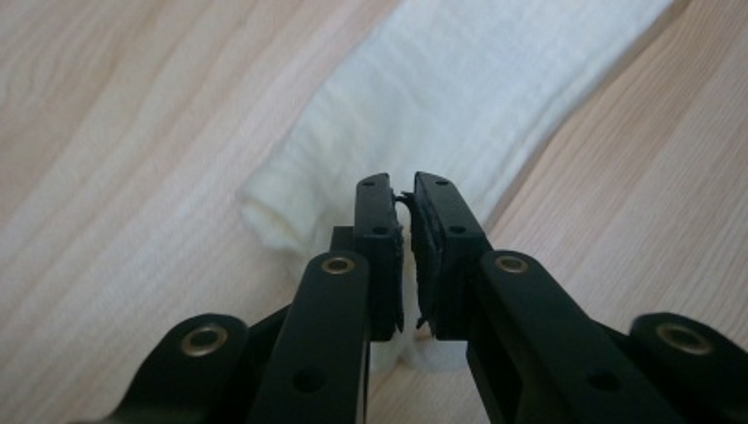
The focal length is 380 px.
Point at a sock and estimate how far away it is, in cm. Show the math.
Pixel: (477, 98)
Opposite edges: (368, 37), (519, 170)
Size in pixels = sqrt((519 - 368)^2 + (170 - 37)^2) = 201 px
Physical size ≈ 7.6 cm
Depth = focal length * physical size / size in pixels = 380 * 7.6 / 201 = 14.4 cm
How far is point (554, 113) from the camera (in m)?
0.141
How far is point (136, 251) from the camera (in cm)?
12.6
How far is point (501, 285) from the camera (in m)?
0.068
